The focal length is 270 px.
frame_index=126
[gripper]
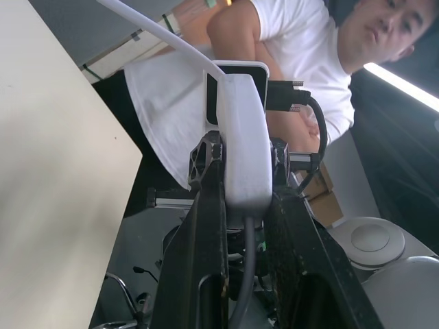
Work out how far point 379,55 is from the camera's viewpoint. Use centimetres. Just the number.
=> 69.3
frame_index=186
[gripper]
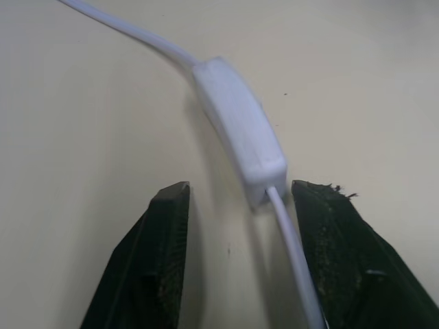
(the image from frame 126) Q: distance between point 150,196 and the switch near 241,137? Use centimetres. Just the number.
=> 9.9
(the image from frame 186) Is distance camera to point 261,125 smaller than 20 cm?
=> Yes.
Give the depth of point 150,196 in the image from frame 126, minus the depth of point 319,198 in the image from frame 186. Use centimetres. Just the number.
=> 8.8
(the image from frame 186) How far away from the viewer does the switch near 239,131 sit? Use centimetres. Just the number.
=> 9.4
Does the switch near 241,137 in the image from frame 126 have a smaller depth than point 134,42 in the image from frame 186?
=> Yes.
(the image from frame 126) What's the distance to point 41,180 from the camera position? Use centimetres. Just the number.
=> 31.3
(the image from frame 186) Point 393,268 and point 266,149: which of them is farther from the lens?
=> point 266,149
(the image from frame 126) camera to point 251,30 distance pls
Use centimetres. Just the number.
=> 63.3
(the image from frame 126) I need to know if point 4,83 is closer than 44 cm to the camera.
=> Yes.
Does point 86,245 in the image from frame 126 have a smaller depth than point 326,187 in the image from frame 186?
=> No.
